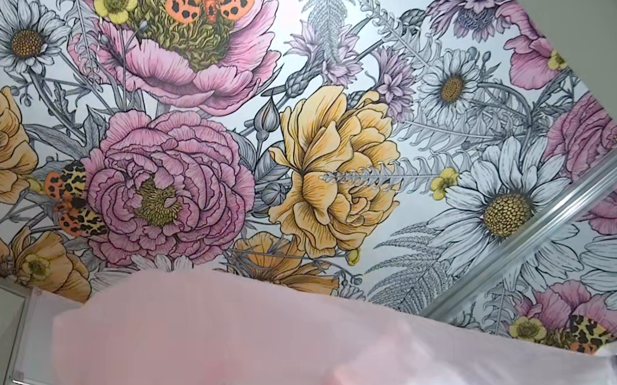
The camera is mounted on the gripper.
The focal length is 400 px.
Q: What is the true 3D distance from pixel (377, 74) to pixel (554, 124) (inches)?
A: 15.5 inches
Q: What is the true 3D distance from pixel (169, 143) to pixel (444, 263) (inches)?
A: 27.2 inches
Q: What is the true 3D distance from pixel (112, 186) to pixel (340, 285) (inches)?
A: 22.0 inches
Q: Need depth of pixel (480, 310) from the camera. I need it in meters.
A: 1.054 meters
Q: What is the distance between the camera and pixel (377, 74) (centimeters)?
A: 75.1 centimeters
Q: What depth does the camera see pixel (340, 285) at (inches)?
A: 38.7 inches
